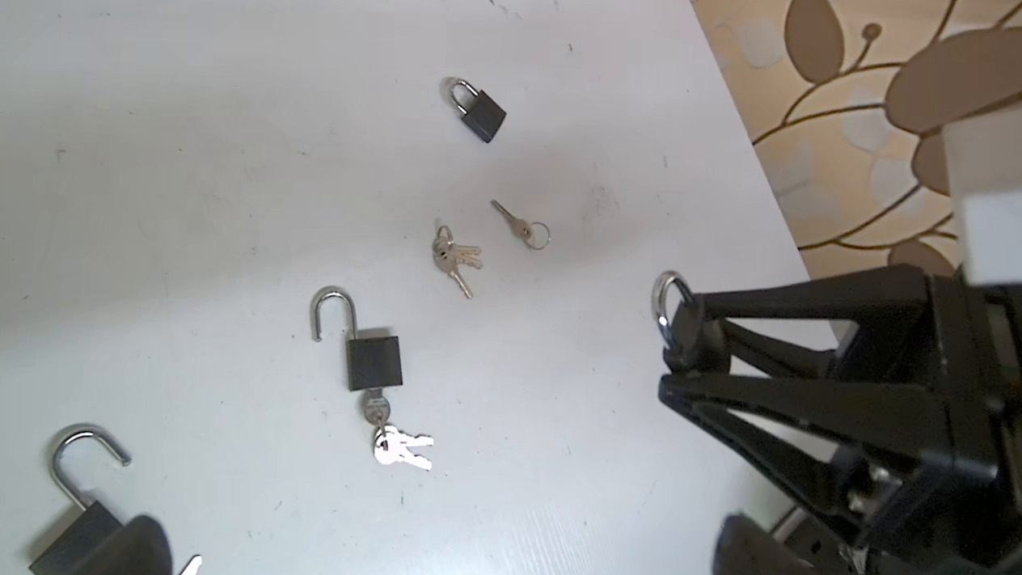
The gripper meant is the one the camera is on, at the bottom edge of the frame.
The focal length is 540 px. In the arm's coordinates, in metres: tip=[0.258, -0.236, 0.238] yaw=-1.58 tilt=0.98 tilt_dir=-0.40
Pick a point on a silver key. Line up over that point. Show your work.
Silver key: at (390, 446)
Spot straight below the gripper: (217, 514)
Gap right in the image ≈ 0.091 m
Gap up in the image ≈ 0.033 m
Image right, in the arm's axes = (cos(yaw), sin(yaw)) = (cos(-1.58), sin(-1.58)) = (-0.009, -1.000)
Image up, in the arm's axes = (-sin(yaw), cos(yaw)) = (1.000, -0.009)
Move = gap right × image right + gap up × image up = 0.091 × (-0.009, -1.000) + 0.033 × (1.000, -0.009) = (0.032, -0.091) m
New position = tip + move = (0.258, -0.236) + (0.032, -0.091) = (0.290, -0.327) m
Distance to move = √(0.032² + (-0.091)²) = 0.096 m
Lined up before the move (within 0.02 m)? 0.096 ≥ 0.02, so no
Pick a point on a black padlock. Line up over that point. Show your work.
Black padlock: at (481, 112)
Spot straight below the gripper: (217, 514)
Gap right in the image ≈ 0.151 m
Gap up in the image ≈ 0.264 m
Image right, in the arm's axes = (cos(yaw), sin(yaw)) = (cos(-1.58), sin(-1.58)) = (-0.009, -1.000)
Image up, in the arm's axes = (-sin(yaw), cos(yaw)) = (1.000, -0.009)
Move = gap right × image right + gap up × image up = 0.151 × (-0.009, -1.000) + 0.264 × (1.000, -0.009) = (0.263, -0.153) m
New position = tip + move = (0.258, -0.236) + (0.263, -0.153) = (0.521, -0.389) m
Distance to move = √(0.263² + (-0.153)²) = 0.304 m
Lined up before the move (within 0.02 m)? 0.304 ≥ 0.02, so no
